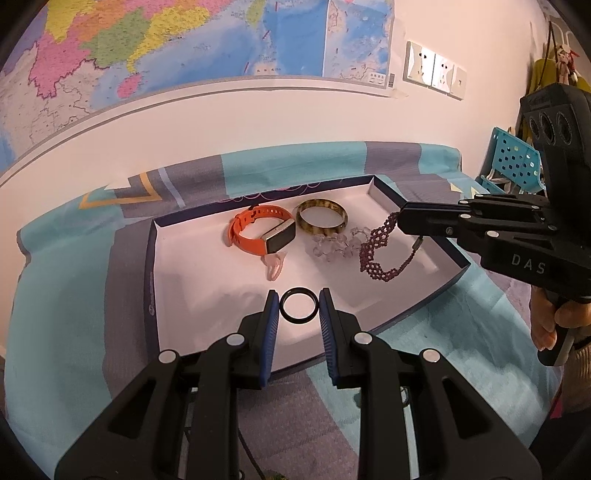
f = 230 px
Comparing the point at (208, 87) and the point at (292, 91), the smaller distance from the camera belongs to the point at (208, 87).
The z-distance from the camera to the point at (199, 57) is 19.9 cm.
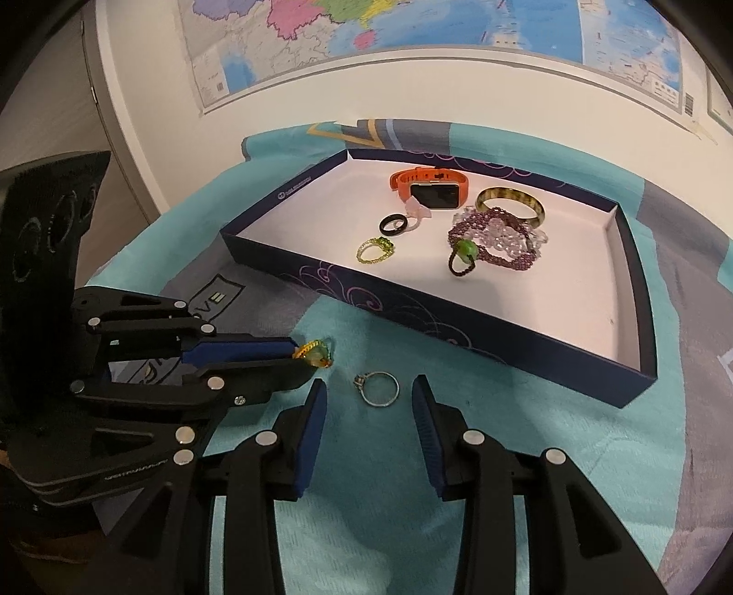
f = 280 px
Comparing the point at (445, 508) and the point at (388, 438), the smaller distance from the camera belongs to the point at (445, 508).
The z-distance from the camera to the point at (380, 374) is 13.6 cm.
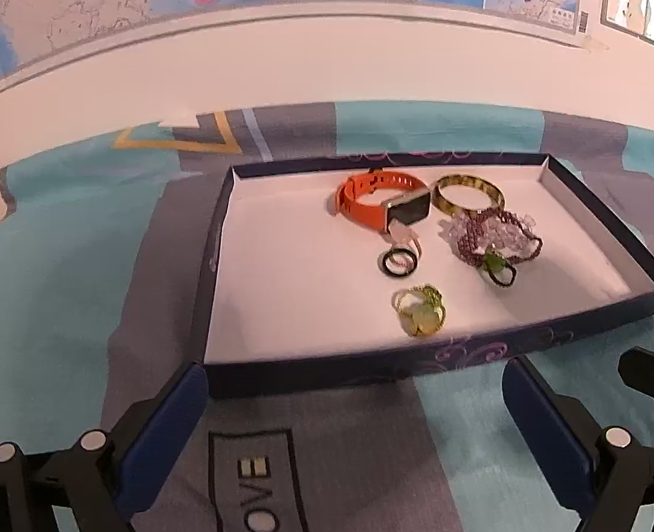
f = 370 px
Comparing the point at (380, 438) and the point at (41, 313), the smaller distance from the camera belongs to the point at (380, 438).
The z-distance from the camera to the point at (163, 429) is 8.0 cm.
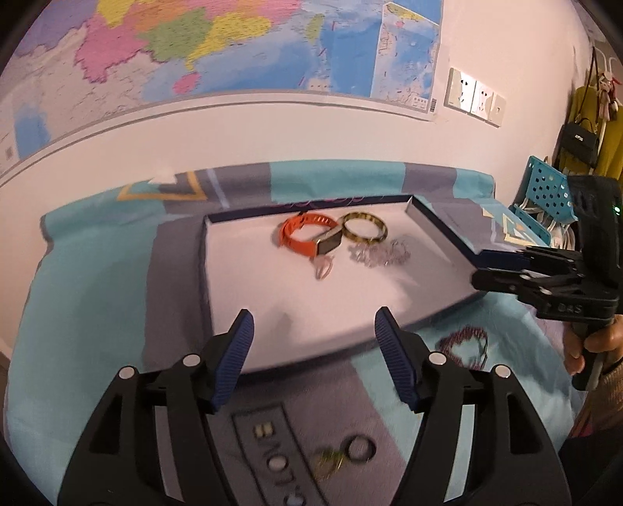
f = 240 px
Comparing the point at (405, 61) and the point at (380, 448), the smaller distance from the camera belongs to the point at (380, 448).
The z-distance from the camera to the point at (283, 449) is 11.9 cm.
